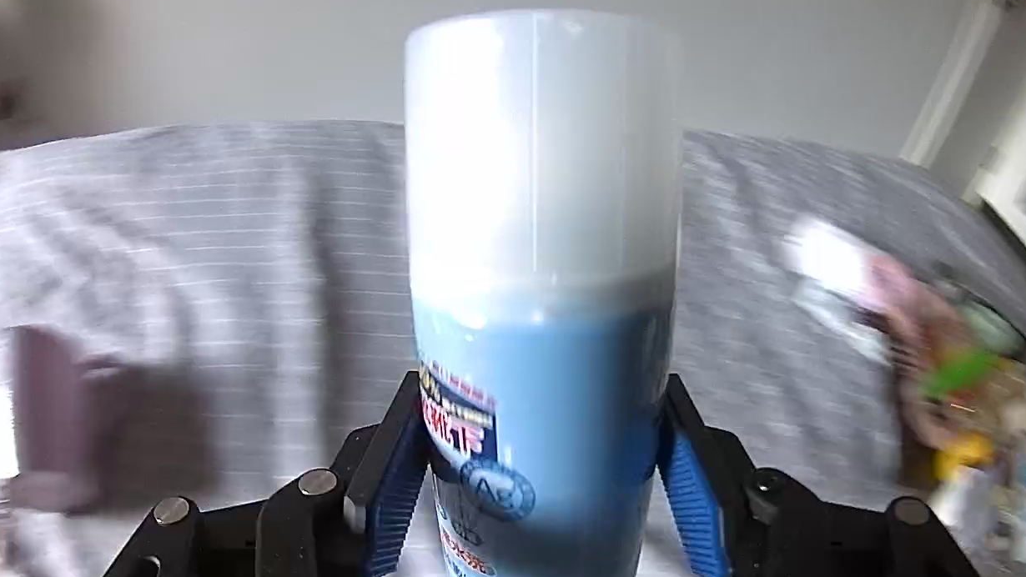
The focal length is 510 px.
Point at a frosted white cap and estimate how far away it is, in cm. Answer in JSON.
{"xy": [544, 159], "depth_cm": 8.1}
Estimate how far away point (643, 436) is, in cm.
9.8
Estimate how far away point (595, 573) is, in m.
0.10
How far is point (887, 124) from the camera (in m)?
1.49
